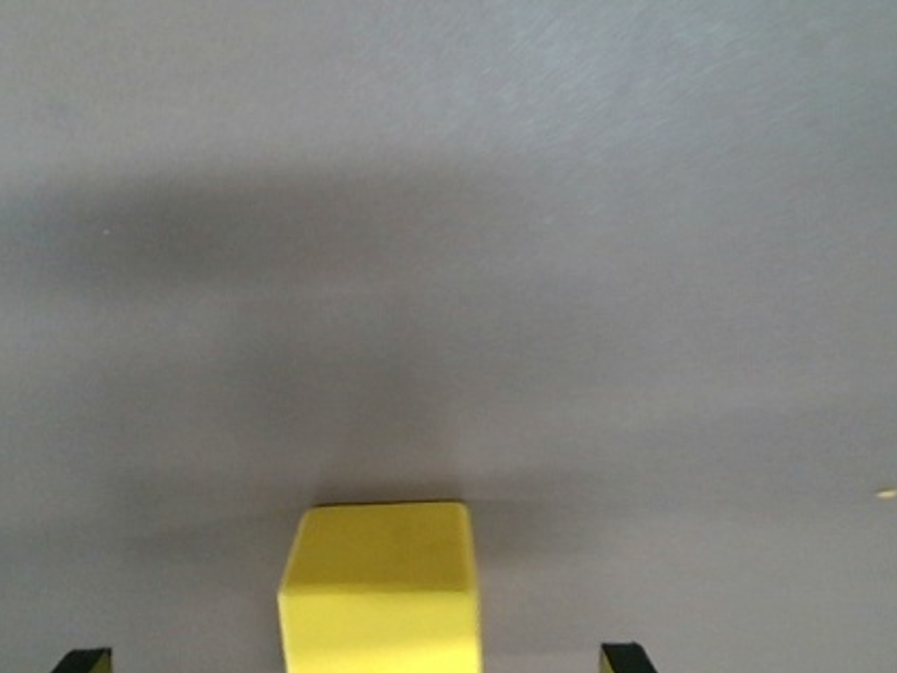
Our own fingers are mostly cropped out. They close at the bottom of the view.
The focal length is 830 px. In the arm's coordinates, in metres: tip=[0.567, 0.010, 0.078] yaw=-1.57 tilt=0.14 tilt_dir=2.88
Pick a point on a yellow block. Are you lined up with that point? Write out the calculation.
Yellow block: at (380, 580)
Where the gripper would land: (383, 491)
Gap right in the picture ≈ 0.002 m
Gap up in the picture ≈ -0.008 m
Picture right, in the arm's axes = (cos(yaw), sin(yaw)) = (cos(-1.57), sin(-1.57)) = (0.001, -1.000)
Picture up, in the arm's axes = (-sin(yaw), cos(yaw)) = (1.000, 0.001)
Move = gap right * picture right + gap up * picture up = 0.002 * (0.001, -1.000) + (-0.008) * (1.000, 0.001) = (-0.008, -0.002) m
Goal = tip + move = (0.567, 0.010) + (-0.008, -0.002) = (0.559, 0.008) m
Length of the move = sqrt((-0.008)^2 + (-0.002)^2) = 0.008 m
Lined up (within 0.02 m)? 0.008 < 0.02, so yes
